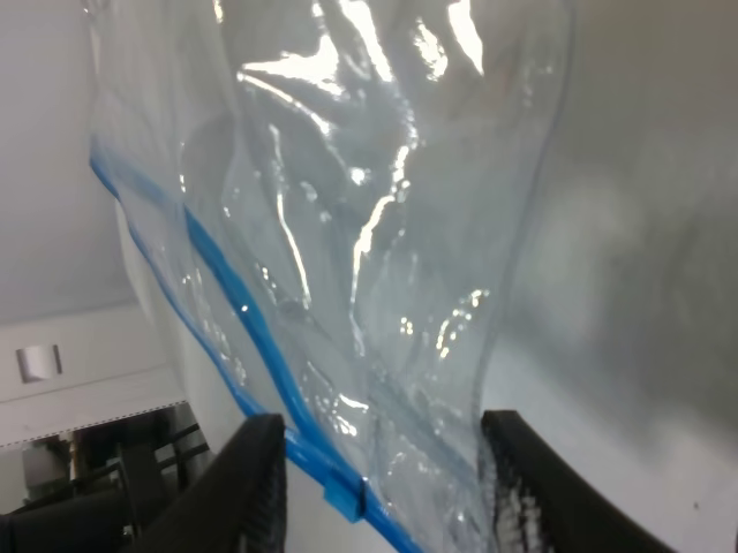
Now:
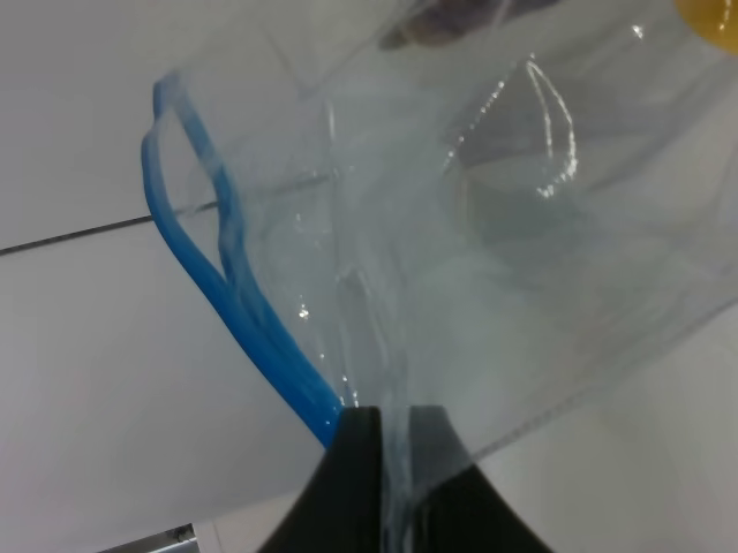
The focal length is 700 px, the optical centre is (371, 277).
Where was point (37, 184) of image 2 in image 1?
out of view
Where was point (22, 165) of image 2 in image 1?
out of view
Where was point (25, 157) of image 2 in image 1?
out of view
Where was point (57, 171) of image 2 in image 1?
out of view
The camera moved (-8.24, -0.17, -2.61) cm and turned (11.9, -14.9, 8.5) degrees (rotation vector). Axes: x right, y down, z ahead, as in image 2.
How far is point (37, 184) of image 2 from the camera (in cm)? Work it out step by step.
In image 1: out of view, so can't triangulate
Depth by eye ≈ 40.9 cm
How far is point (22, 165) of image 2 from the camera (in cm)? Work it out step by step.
In image 1: out of view, so can't triangulate
Depth by eye ≈ 40.9 cm
